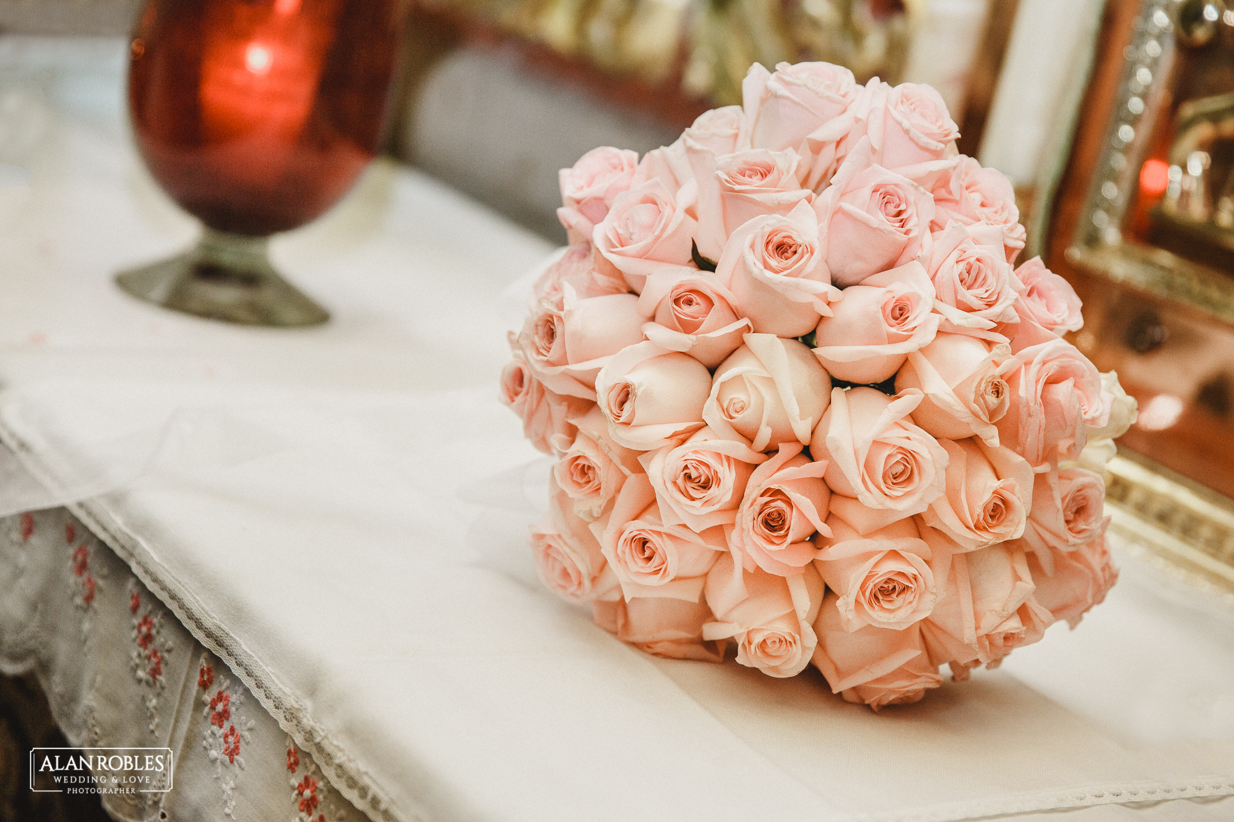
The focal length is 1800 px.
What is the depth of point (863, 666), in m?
0.673
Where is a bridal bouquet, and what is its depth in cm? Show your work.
Pixel: (813, 398)
Opposite edges: (631, 152), (996, 665)
Apparent size = √((996 - 631)² + (665 - 152)²) = 630 px
Real size ≈ 23.0 cm
Depth = focal length × real size / apparent size = 1800 × 23.0 / 630 = 65.7 cm
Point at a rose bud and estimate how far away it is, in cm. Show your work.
Pixel: (871, 220)
Opposite edges: (860, 281), (867, 141)
Apparent size = √((867 - 860)² + (281 - 141)²) = 140 px
Real size ≈ 5.1 cm
Depth = focal length × real size / apparent size = 1800 × 5.1 / 140 = 65.6 cm
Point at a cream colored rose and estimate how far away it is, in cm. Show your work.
Pixel: (767, 393)
Opposite edges: (705, 419), (823, 370)
Apparent size = √((823 - 705)² + (419 - 370)²) = 128 px
Real size ≈ 4.6 cm
Depth = focal length × real size / apparent size = 1800 × 4.6 / 128 = 64.7 cm
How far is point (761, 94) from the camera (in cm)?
68.9
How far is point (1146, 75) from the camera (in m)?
0.950
